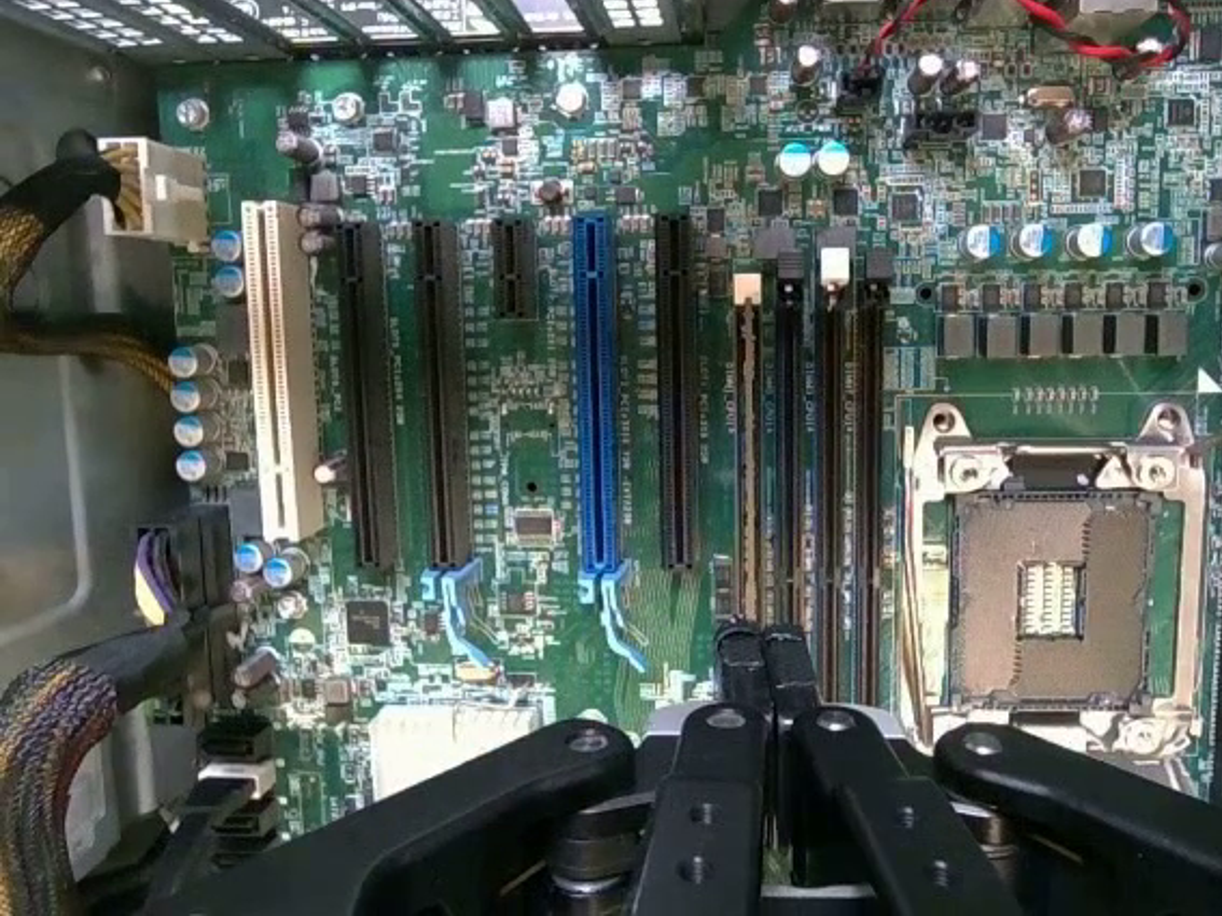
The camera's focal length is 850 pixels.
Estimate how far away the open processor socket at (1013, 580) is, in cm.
21.6
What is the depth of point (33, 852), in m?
0.16
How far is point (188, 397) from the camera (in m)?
0.22
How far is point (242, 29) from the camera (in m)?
0.20
